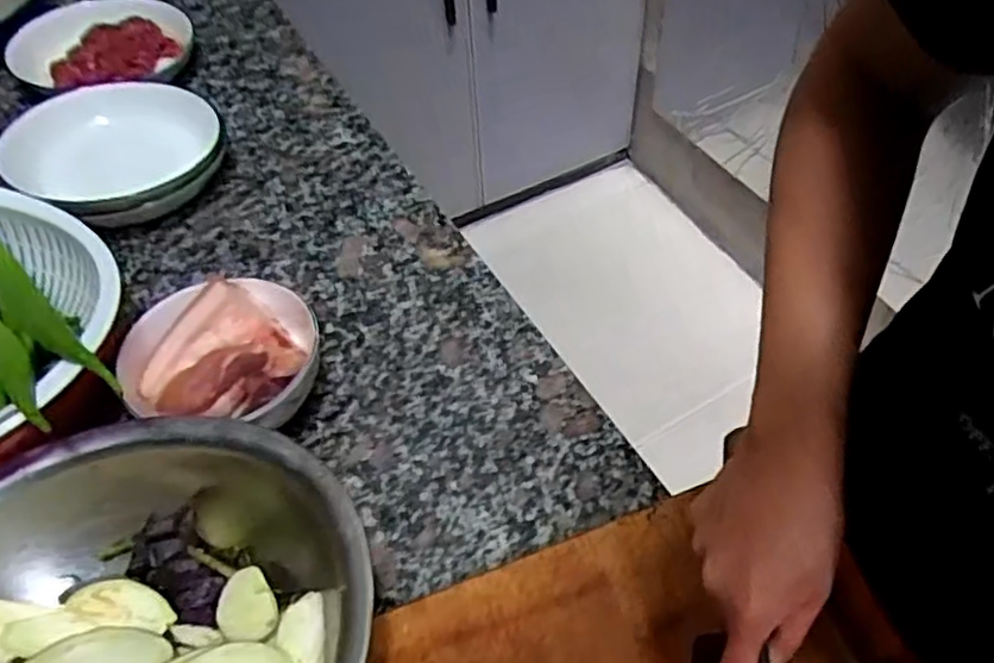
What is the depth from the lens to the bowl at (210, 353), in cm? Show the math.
Edges: (117, 358), (319, 358)
True size across the line of sight ≈ 14.1 cm
Apparent size = 319 − 117 = 202 px
Focal length ≈ 740 px
Distance from the camera = focal length × true size ÷ apparent size = 740 × 14.1 ÷ 202 = 51.7 cm
